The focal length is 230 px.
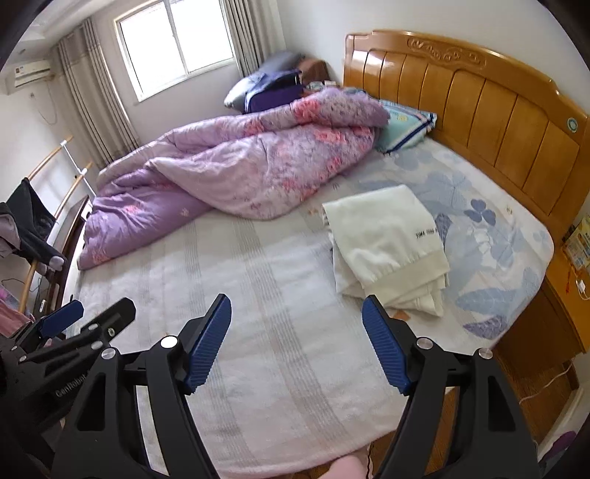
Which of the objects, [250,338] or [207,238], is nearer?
[250,338]

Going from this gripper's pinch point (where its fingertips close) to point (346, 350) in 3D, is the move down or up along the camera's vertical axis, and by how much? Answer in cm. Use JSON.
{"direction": "down", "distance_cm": 22.1}

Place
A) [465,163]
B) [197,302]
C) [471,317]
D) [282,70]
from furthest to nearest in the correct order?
[282,70] → [465,163] → [197,302] → [471,317]

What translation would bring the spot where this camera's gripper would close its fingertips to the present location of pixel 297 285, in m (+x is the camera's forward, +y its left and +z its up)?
(0.480, -0.003, -0.090)

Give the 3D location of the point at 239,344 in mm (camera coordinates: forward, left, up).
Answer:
(522, 144, -269)

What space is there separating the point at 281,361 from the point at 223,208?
0.57 m

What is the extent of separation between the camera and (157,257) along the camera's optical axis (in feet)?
2.48

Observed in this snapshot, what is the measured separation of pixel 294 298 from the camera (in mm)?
585

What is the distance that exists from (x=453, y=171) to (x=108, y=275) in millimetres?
1627

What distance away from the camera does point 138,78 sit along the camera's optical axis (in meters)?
1.86

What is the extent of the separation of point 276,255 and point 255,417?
0.46 m

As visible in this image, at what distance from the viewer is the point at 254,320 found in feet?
1.84

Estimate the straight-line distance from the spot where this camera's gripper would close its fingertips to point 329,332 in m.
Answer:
0.43

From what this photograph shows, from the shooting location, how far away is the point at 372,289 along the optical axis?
1.606 ft

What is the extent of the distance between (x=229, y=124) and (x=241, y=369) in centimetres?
111.9

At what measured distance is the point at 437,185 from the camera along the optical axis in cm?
79.5

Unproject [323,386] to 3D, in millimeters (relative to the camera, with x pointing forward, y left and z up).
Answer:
(424, -62, -326)

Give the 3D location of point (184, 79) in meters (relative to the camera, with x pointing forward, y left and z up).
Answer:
(2.158, 1.451, 2.102)

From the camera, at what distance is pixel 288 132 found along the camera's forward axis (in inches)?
34.69

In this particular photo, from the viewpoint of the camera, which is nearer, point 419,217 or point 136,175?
point 419,217

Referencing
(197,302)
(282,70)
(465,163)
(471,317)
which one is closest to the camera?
(471,317)

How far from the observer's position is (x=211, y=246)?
29.44 inches

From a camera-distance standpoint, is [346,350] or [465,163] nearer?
[346,350]

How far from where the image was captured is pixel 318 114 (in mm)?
822

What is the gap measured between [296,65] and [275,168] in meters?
2.21

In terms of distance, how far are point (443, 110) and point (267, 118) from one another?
0.97m

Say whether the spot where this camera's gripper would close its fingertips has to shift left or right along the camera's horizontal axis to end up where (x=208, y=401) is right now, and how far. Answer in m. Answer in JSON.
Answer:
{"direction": "left", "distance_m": 0.210}
